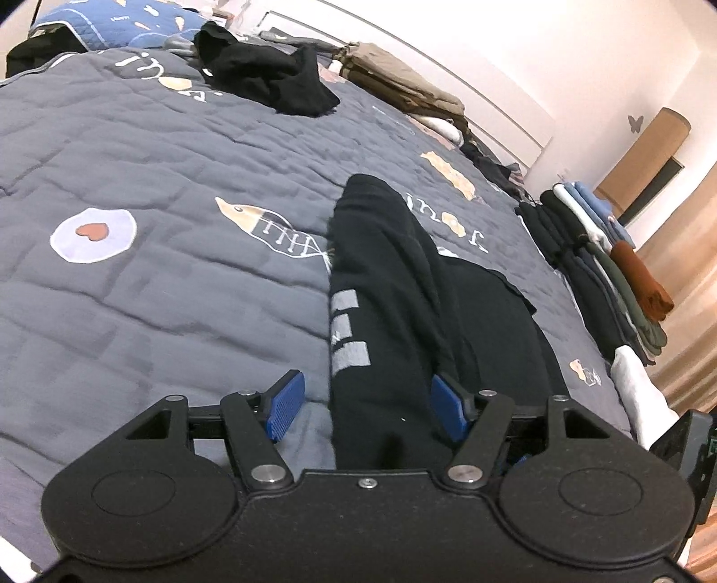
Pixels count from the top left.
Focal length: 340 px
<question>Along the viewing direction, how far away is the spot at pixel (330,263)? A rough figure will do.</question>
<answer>The camera is separated from the spot at pixel (330,263) by 13 inches.</answer>
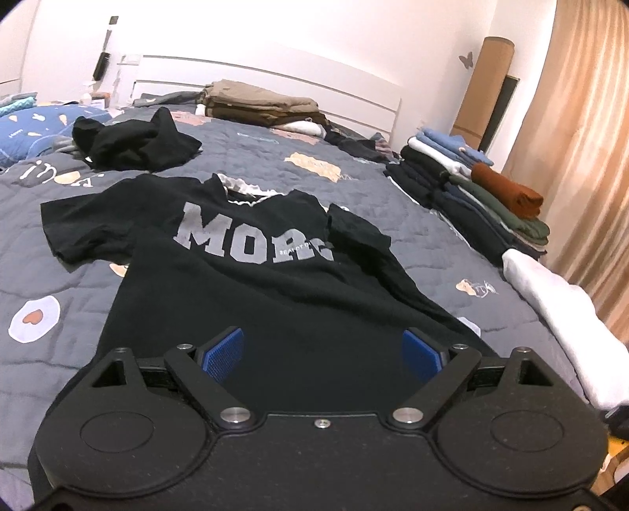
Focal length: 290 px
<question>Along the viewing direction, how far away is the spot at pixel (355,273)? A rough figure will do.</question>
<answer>The camera is separated from the spot at pixel (355,273) by 17 inches.</answer>
